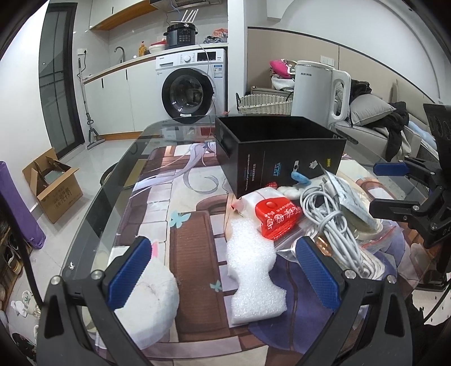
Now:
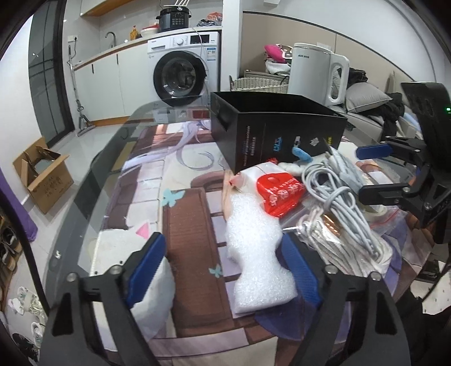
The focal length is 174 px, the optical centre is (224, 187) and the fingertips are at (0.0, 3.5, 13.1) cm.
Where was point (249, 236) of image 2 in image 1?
[245, 257]
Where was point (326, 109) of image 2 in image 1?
[326, 131]
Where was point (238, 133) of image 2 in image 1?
[238, 161]
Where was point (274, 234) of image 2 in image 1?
[268, 255]
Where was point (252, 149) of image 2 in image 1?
[253, 175]
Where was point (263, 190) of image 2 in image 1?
[261, 214]
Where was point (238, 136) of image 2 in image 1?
[239, 164]
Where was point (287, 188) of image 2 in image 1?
[284, 212]
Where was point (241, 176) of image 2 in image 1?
[242, 201]
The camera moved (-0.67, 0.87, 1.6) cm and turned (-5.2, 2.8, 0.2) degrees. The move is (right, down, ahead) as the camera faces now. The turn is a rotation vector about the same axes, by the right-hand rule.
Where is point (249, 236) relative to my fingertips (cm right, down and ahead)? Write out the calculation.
Match in image 1: (245, 257)
Lens distortion: small
Corrected for the turn = (245, 257) rotated by (5.2, -2.8, -0.2) degrees = (236, 239)
Disparity in x = 236 - 249 = -13 px
Pixels from centre = 236 - 224 = 12 px
Depth = (focal length · move right - pixels from centre · move ahead) / disparity = (174 · (-0.67) - 12 · 1.6) / (-13) = (-116.58 - 19.2) / (-13) = -135.78 / (-13) = 10.4 cm
Right of the camera = (x - centre x) · depth / focal length = (249 - 224) · 10.4 / 174 = 1.5 cm
Down from the camera = (y - centre y) · depth / focal length = (236 - 187) · 10.4 / 174 = 2.9 cm
Offset = (right, down, depth) - fingertips = (1.5, 2.9, 10.4) - (0.0, 3.5, 13.1) = (1.5, -0.6, -2.7) cm
Between the fingers? maybe
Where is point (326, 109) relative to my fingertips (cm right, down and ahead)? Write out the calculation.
Match in image 1: (326, 131)
Lens distortion: too large to triangulate
Estimated depth ≈ 22.2 cm
Right of the camera ≈ 16.3 cm
Down from the camera ≈ -12.4 cm
Offset = (right, down, depth) - fingertips = (16.3, -12.4, 22.2) - (0.0, 3.5, 13.1) = (16.3, -15.9, 9.1) cm
Between the fingers? no
